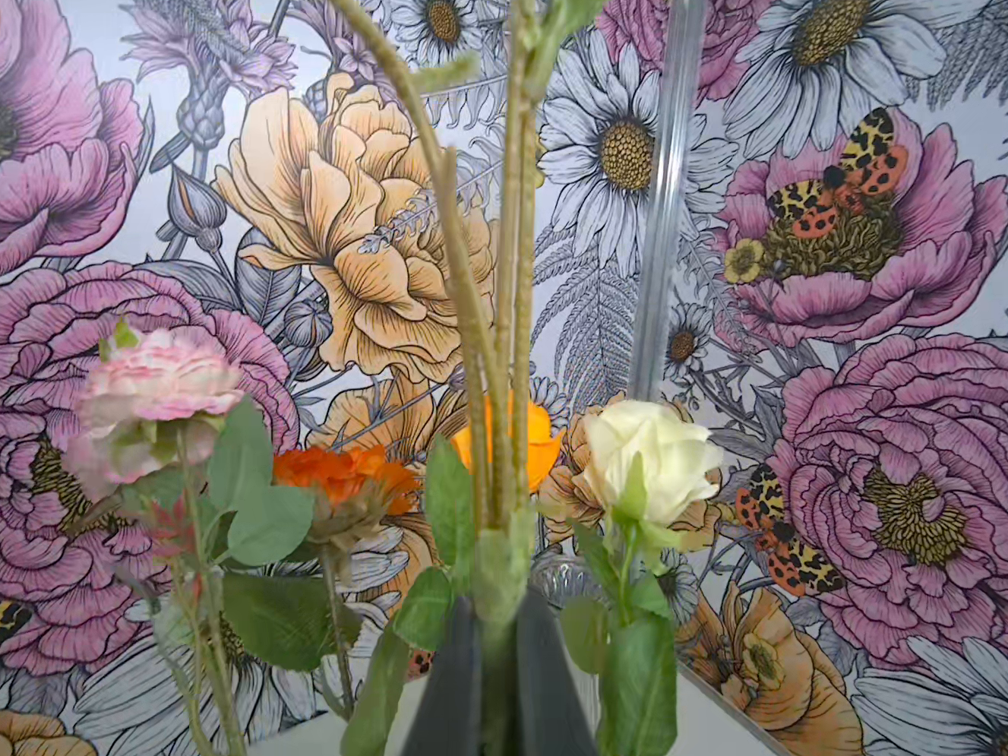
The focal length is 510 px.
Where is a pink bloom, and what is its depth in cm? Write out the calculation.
Location: (981, 497)
Endpoints: (968, 636), (980, 342)
Apparent size = √((980 − 968)² + (636 − 342)²) = 294 px
Physical size ≈ 28.5 cm
Distance from the camera = focal length × physical size / apparent size = 510 × 28.5 / 294 = 49.4 cm
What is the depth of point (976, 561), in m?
0.52
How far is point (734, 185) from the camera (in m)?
0.74
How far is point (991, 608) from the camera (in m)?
0.52
